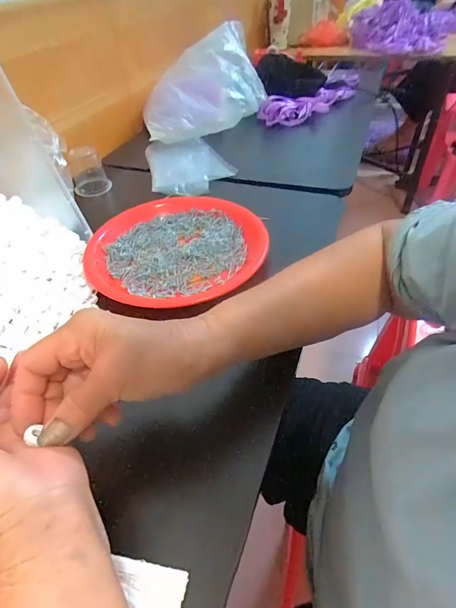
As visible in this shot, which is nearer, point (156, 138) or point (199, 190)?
point (199, 190)

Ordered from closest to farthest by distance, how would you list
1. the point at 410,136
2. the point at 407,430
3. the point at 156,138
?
1. the point at 407,430
2. the point at 156,138
3. the point at 410,136

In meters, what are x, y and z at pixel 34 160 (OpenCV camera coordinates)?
(-0.232, -0.172, 0.426)

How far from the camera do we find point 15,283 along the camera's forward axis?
0.41m

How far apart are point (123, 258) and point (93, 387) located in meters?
0.28

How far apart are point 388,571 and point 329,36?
1725 millimetres

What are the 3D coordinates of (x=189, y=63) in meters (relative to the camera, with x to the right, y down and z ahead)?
(-0.082, -0.505, 0.744)

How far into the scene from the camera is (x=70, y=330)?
222 millimetres

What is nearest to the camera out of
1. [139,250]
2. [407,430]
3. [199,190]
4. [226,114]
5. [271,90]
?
[407,430]

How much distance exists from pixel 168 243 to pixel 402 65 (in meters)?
1.67

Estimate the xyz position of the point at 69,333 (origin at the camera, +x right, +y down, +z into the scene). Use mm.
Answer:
(-98, 18, 220)

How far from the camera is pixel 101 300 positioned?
1.360 ft

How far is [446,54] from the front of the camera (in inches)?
60.10

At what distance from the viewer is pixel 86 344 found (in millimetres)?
218

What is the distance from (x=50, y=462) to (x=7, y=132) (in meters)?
0.39

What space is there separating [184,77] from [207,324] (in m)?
0.69

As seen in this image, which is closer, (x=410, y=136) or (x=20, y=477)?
(x=20, y=477)

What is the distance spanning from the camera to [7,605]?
15.4cm

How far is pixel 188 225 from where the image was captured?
0.52 metres

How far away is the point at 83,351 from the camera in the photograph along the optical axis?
22.1 cm

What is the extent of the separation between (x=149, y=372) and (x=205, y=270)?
0.24 m

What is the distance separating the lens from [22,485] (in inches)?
7.08

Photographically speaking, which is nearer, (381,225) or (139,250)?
(381,225)
